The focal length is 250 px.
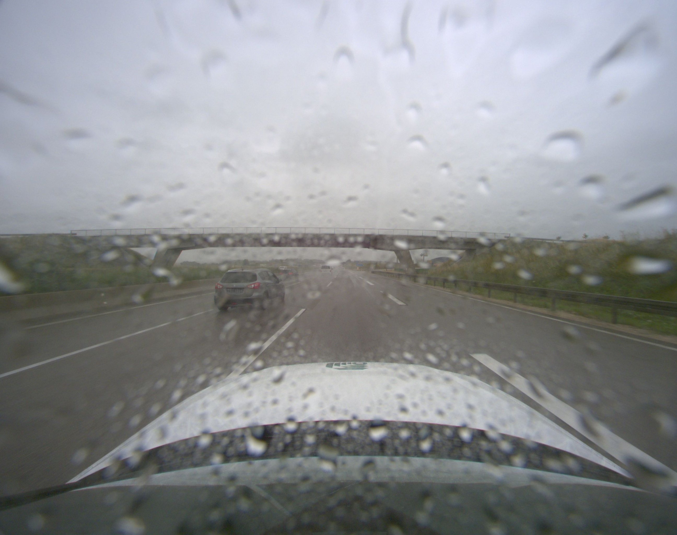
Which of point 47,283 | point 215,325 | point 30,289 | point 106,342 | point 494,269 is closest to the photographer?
point 106,342

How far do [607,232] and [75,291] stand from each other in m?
25.4

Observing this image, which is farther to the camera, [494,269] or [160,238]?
[160,238]

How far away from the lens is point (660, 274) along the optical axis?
9502 mm

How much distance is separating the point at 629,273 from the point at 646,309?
6.79 m

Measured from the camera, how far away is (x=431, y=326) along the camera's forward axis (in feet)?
21.2

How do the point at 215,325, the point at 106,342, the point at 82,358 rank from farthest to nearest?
1. the point at 215,325
2. the point at 106,342
3. the point at 82,358

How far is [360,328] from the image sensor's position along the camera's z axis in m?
6.39

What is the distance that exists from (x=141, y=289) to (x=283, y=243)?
105 feet

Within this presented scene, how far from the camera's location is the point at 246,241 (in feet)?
144

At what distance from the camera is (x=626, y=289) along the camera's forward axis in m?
10.0

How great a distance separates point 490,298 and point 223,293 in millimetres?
11681

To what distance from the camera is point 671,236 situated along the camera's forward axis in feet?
36.7

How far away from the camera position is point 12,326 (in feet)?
24.8

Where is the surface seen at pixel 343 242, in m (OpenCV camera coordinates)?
(0.04, -4.01, 43.94)

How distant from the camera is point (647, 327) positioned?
654 cm

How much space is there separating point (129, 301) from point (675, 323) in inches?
735

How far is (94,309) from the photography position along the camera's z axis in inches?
390

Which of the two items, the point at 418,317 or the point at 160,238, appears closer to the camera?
the point at 418,317

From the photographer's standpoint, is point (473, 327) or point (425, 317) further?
point (425, 317)

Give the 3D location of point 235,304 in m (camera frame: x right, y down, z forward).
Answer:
(-3.03, 1.06, 7.11)

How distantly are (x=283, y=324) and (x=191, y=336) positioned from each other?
2433mm

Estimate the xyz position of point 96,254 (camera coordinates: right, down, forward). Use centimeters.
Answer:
(-4044, -180, 4146)
